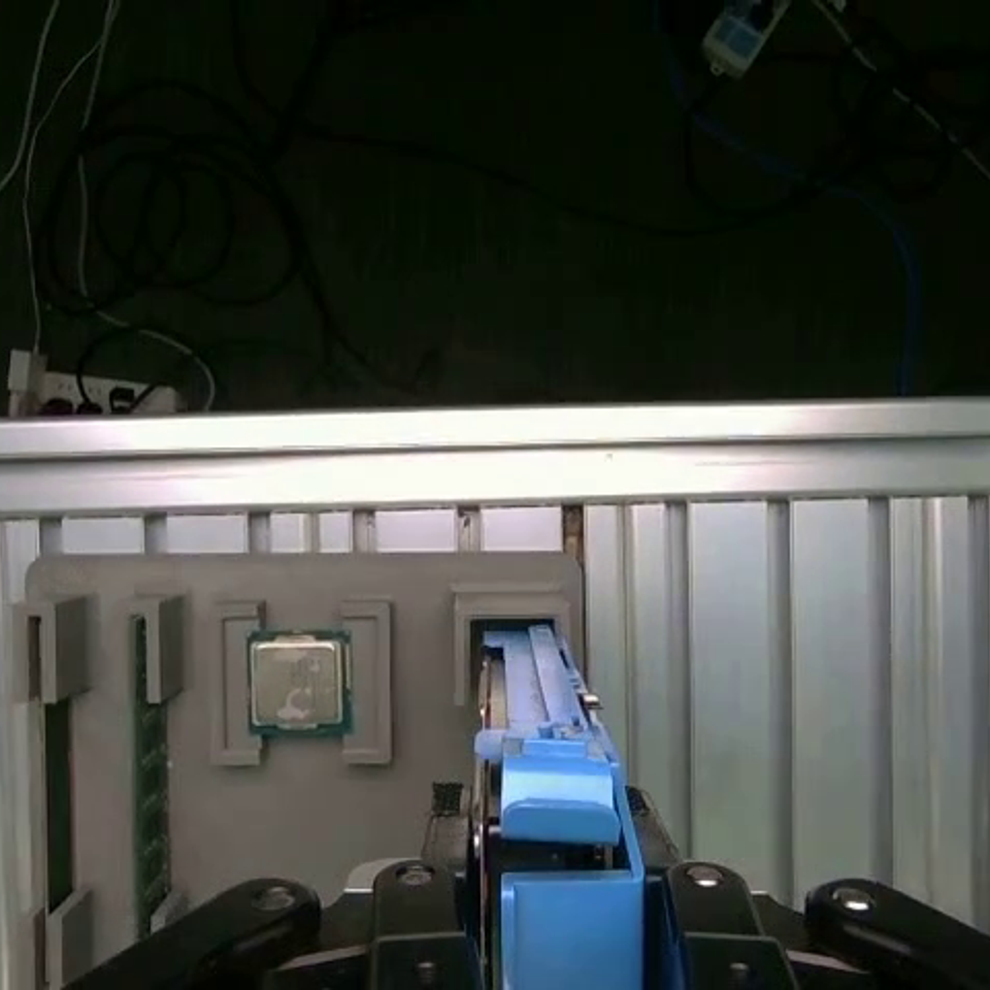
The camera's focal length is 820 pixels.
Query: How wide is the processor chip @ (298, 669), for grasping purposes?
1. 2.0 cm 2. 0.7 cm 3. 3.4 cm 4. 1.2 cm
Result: 3.
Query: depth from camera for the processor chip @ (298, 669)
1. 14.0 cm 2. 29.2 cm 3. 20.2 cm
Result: 2.
